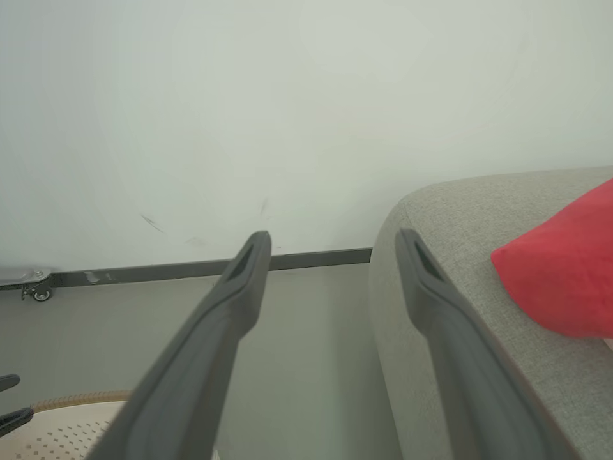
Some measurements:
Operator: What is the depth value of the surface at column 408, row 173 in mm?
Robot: Close to 705 millimetres.
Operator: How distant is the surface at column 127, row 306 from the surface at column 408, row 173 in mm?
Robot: I'd say 749 millimetres.
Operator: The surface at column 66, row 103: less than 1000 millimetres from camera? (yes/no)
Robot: yes
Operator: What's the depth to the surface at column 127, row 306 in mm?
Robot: Depth: 789 millimetres.
